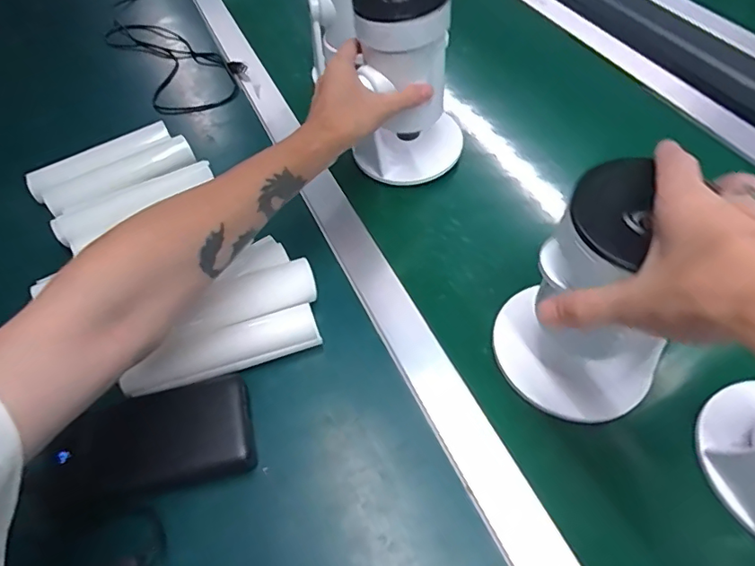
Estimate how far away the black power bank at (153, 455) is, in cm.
39.4
